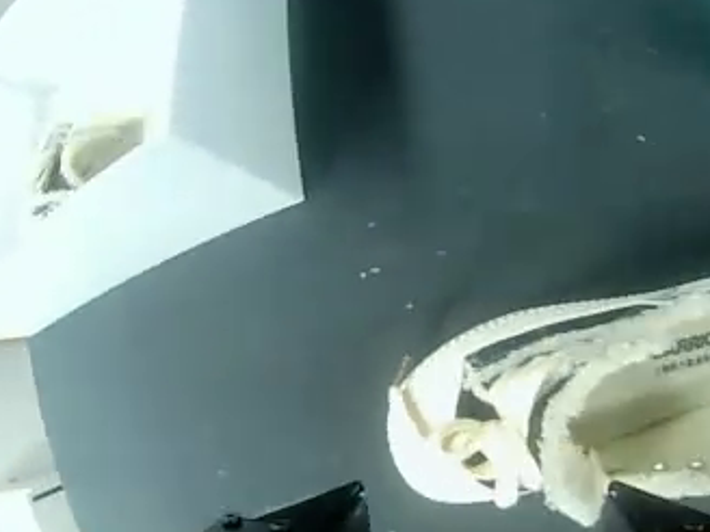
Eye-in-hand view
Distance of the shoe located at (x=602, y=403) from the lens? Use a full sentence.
Measured from the camera, the shoe located at (x=602, y=403) is 0.217m away.
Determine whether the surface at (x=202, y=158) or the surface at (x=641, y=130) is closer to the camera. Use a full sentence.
Of the surface at (x=202, y=158) and the surface at (x=641, y=130), nearest the camera position is the surface at (x=202, y=158).
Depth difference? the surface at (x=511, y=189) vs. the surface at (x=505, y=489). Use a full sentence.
Subtracting the depth of the surface at (x=505, y=489) from that of the surface at (x=511, y=189) gives 0.072m.
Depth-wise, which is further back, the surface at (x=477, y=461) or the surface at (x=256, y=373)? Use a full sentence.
Comparing how far the surface at (x=477, y=461) and the surface at (x=256, y=373) are from the camera, the farther is the surface at (x=256, y=373).
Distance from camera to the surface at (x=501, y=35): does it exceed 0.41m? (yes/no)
no
